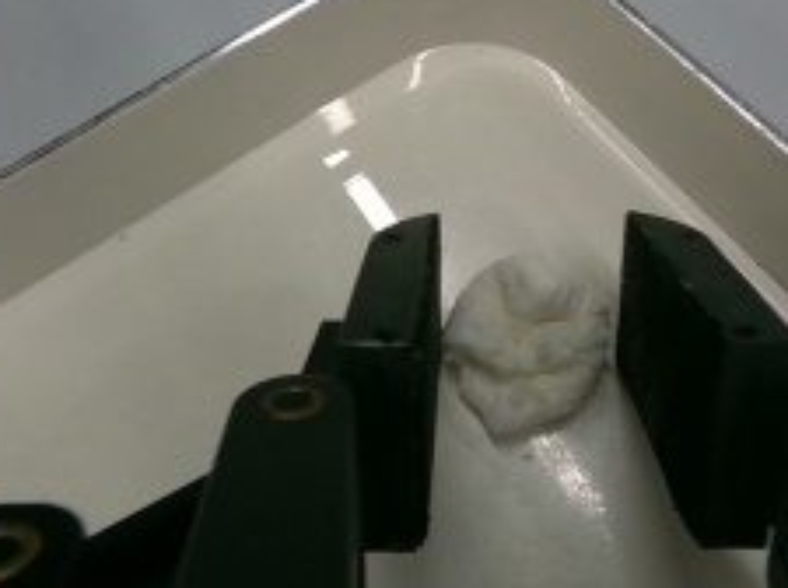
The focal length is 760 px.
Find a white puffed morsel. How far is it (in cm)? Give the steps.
Location: (527, 320)
Opposite edges: (466, 401), (582, 285)
Size in pixels = √((582 - 466)² + (401 - 285)²) = 164 px
True size ≈ 2.3 cm
Depth = focal length × true size / size in pixels = 760 × 2.3 / 164 = 10.7 cm
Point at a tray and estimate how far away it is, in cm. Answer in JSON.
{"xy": [12, 358], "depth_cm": 11.9}
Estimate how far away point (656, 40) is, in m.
0.12
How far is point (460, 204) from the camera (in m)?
0.13
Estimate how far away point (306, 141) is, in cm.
13.5
